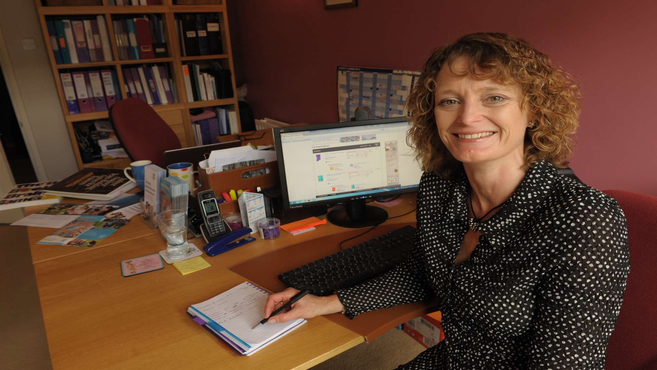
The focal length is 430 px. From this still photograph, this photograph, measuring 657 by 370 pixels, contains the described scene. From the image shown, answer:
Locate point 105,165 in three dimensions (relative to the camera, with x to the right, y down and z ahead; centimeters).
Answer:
(-202, -18, 385)

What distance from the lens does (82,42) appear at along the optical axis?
11.9 feet

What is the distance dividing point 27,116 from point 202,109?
153cm

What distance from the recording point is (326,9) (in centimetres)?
311

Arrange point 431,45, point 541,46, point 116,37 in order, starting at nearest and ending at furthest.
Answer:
point 541,46 < point 431,45 < point 116,37

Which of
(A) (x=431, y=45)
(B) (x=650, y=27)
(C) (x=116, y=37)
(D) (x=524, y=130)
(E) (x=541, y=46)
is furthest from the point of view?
(C) (x=116, y=37)

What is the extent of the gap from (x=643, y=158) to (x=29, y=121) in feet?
14.9

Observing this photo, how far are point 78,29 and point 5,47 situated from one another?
2.25 feet

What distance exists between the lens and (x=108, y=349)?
104 cm

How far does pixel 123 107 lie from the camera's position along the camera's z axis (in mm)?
2826

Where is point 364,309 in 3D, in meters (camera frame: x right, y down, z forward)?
(0.10, 0.34, 1.17)

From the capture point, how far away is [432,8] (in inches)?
93.3

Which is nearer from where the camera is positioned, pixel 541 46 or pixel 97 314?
pixel 97 314

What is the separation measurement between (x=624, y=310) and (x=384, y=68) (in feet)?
6.72

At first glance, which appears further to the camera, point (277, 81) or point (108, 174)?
point (277, 81)

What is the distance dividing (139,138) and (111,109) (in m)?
0.25

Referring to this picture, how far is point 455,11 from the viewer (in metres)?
2.24

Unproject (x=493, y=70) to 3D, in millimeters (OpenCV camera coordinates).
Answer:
(378, -262, 973)

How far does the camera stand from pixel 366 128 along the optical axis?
1597 millimetres

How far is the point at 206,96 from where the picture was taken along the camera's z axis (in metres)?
4.22

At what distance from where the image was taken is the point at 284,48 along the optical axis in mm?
3768

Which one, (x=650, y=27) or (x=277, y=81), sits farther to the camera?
(x=277, y=81)

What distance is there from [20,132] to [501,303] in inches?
264
